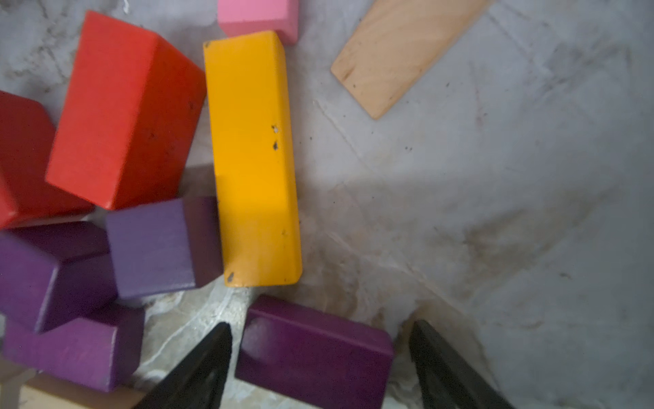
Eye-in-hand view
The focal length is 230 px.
Operator: I need to know: is the surface at x=483, y=214 over 7.2 inches from the camera?
Robot: No
Operator: Work out how far the surface at x=54, y=179 is from the surface at x=519, y=146.
Robot: They're about 7 inches apart.
Operator: Looking at this photo, what's the depth of the surface at x=519, y=146?
Robot: It's about 4 inches away.
Operator: closest to cam between the surface at x=102, y=283 and the surface at x=54, y=179?
Robot: I'd say the surface at x=54, y=179.
